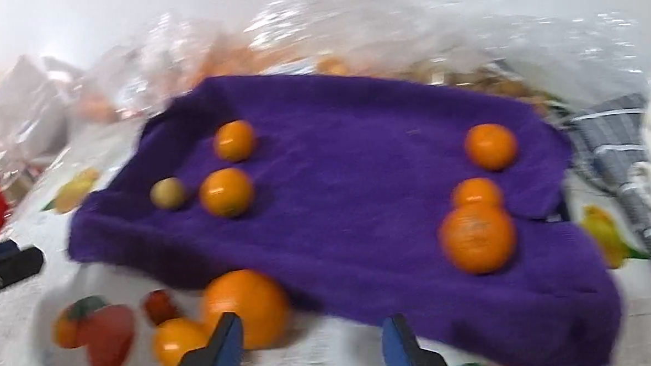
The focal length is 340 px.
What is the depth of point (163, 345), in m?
0.156
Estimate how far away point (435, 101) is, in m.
0.273
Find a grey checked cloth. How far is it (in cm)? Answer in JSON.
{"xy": [589, 128], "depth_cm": 22.2}
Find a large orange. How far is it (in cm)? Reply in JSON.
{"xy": [246, 293], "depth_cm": 16.0}
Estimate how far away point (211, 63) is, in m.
0.332
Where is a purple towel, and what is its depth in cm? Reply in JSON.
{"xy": [356, 166], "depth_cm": 25.7}
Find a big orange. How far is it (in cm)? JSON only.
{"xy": [491, 146], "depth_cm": 22.7}
